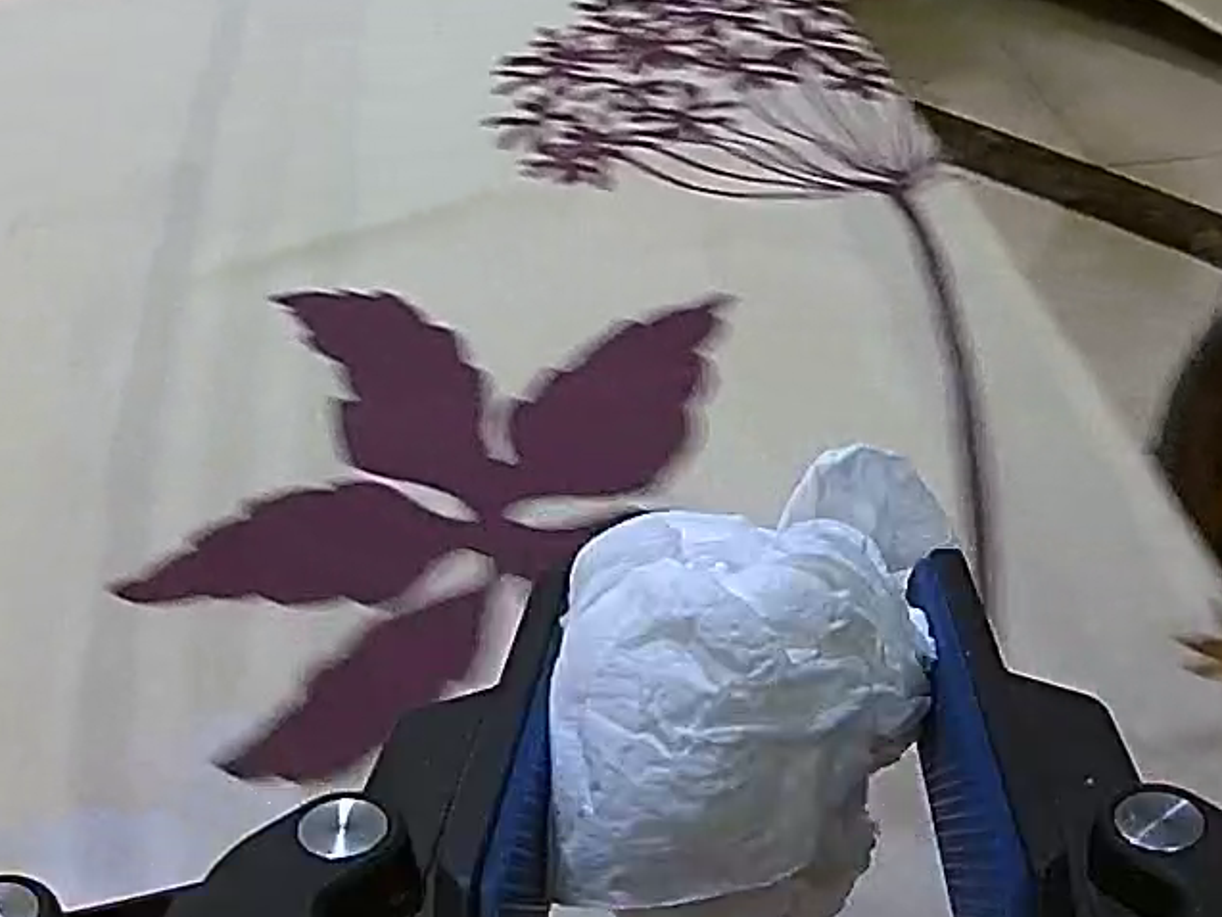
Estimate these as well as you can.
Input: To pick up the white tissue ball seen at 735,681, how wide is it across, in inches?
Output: about 1.2 inches
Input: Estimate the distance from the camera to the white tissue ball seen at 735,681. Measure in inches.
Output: about 3.6 inches
